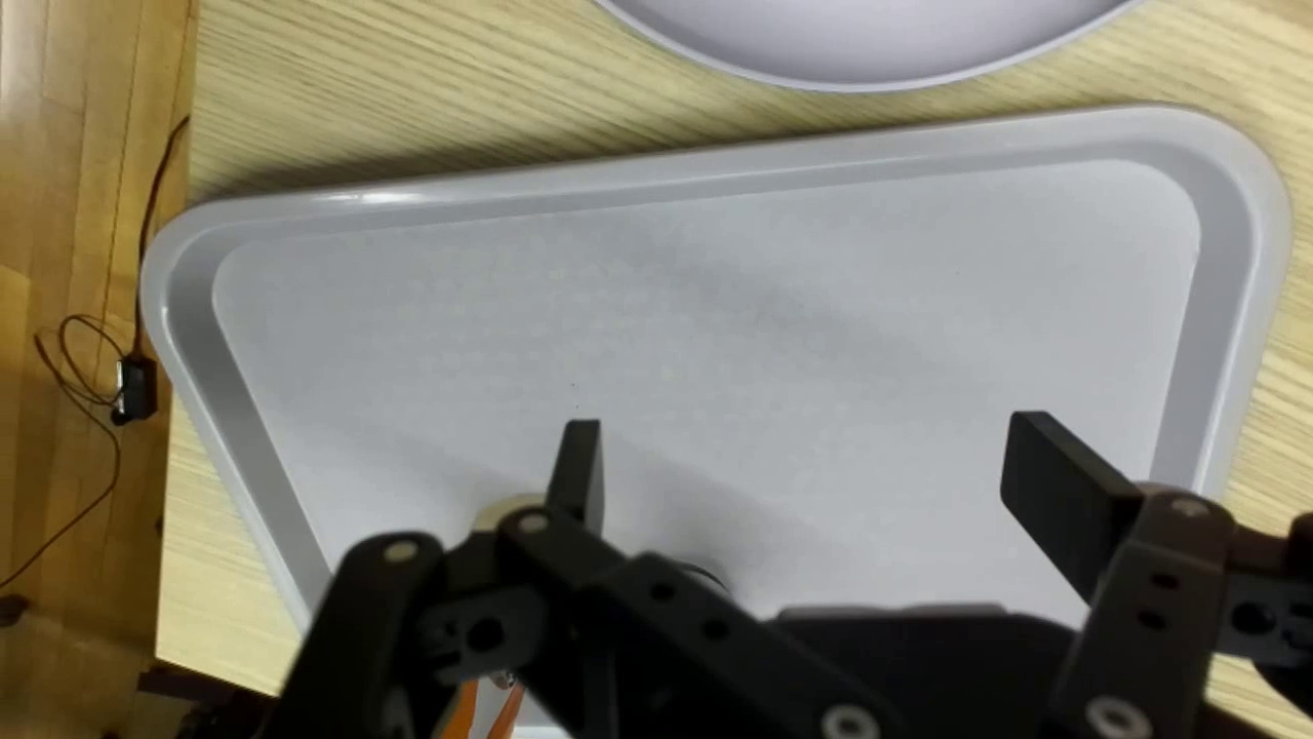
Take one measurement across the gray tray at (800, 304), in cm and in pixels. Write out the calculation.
Physical size ≈ 41.8 cm
Edges: (209, 451), (1261, 348)
Size in the image = sqrt((1261 - 209)^2 + (451 - 348)^2) = 1057 px
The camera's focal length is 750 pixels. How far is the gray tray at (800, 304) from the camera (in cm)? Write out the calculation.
Distance = focal length * physical size / size in the image = 750 * 41.8 / 1057 = 29.7 cm
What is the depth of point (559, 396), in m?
0.32
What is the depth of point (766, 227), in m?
0.27
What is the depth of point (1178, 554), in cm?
10.0
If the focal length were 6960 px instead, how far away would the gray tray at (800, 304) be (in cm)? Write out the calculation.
Distance = focal length * physical size / size in the image = 6960 * 41.8 / 1057 = 275.2 cm
